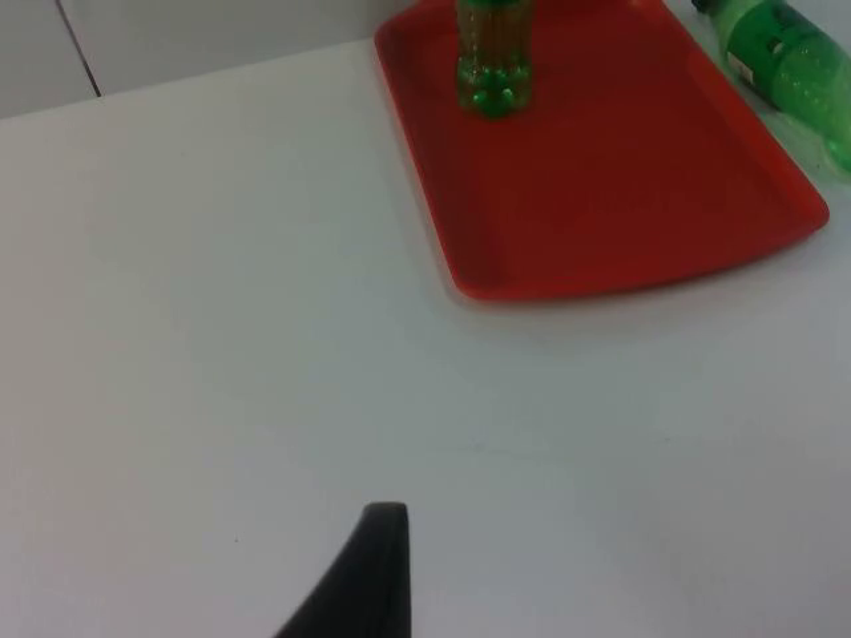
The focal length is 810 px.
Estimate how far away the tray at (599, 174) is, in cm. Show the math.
True span: about 25.9 cm
Edges: (418, 176), (735, 90)
Span in pixels = sqrt((735 - 418)^2 + (176 - 90)^2) = 328 px
Distance from the camera = focal length * true span / span in pixels = 810 * 25.9 / 328 = 64.0 cm
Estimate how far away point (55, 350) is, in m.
0.53
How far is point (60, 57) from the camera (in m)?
0.67
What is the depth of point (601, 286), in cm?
51.7
